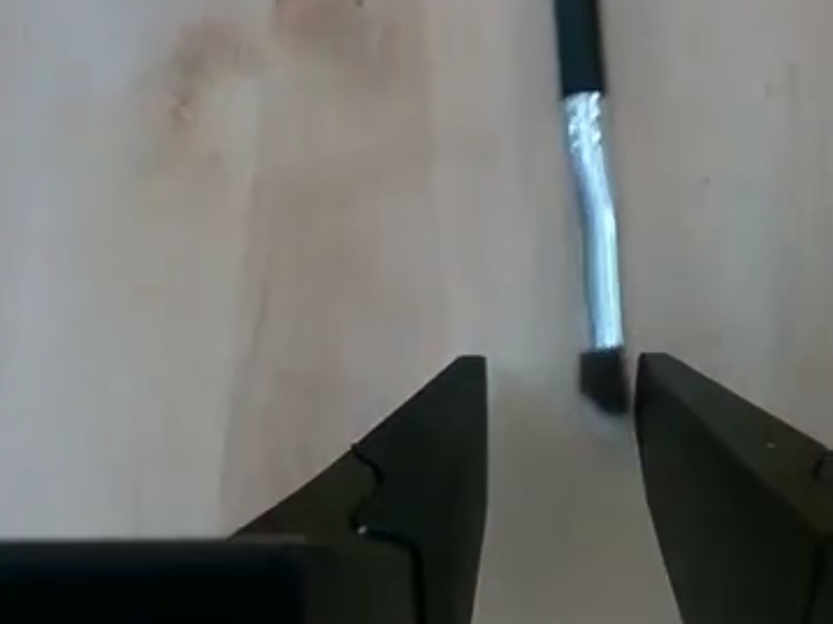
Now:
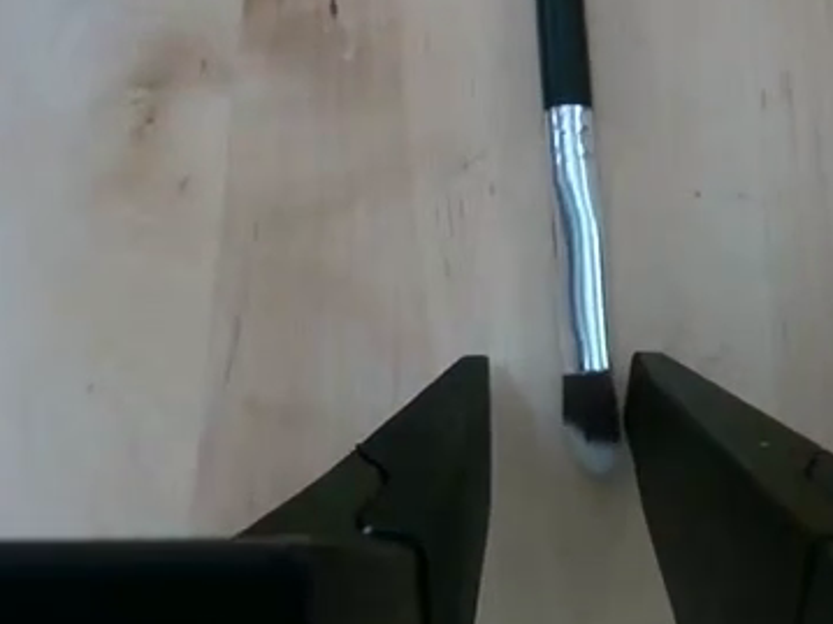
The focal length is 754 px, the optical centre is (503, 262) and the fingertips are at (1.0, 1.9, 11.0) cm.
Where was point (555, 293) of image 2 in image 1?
[570, 274]
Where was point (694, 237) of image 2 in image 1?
[703, 223]
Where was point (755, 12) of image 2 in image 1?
[765, 7]
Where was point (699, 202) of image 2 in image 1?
[707, 189]
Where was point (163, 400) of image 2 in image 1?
[195, 375]
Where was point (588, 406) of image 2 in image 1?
[601, 382]
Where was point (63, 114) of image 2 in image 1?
[103, 100]
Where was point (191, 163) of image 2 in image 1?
[222, 149]
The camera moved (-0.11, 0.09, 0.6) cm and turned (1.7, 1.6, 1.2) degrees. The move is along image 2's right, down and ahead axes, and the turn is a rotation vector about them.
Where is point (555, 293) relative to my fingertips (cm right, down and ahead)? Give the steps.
Same point in image 1: (570, 274)
Lens distortion: small
Without the rotation = (570, 274) rotated by (-1.7, -1.6, -1.2) degrees = (549, 295)
Disparity in x = 549 - 555 = -6 px, too small to triangulate
Depth ≈ 11.4 cm
Right of the camera = (x - centre x) * depth / focal length = (555 - 503) * 11.4 / 754 = 0.8 cm
Down from the camera = (y - centre y) * depth / focal length = (293 - 262) * 11.4 / 754 = 0.5 cm
From the fingertips = (right, down, depth) - fingertips = (0.8, 0.5, 11.4) - (1.0, 1.9, 11.0) = (-0.2, -1.4, 0.4) cm
Between the fingers? maybe
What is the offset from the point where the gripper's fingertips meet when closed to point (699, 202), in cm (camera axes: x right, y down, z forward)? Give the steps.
Same point in image 1: (707, 189)
Lens distortion: small
Without the rotation = (707, 189) rotated by (-1.7, -1.6, -1.2) degrees = (683, 208)
Disparity in x = 683 - 699 = -16 px
Pixels from centre = 683 - 503 = 180 px
Depth = (focal length * move right - pixels from centre * move ahead) / disparity = (754 * (-0.11) - 180 * 0.6) / (-16) = (-82.94 - 108) / (-16) = -190.94 / (-16) = 11.9 cm
Right of the camera = (x - centre x) * depth / focal length = (699 - 503) * 11.9 / 754 = 3.1 cm
Down from the camera = (y - centre y) * depth / focal length = (202 - 262) * 11.9 / 754 = -0.9 cm
From the fingertips = (right, down, depth) - fingertips = (3.1, -0.9, 11.9) - (1.0, 1.9, 11.0) = (2.1, -2.8, 0.9) cm
Between the fingers? no
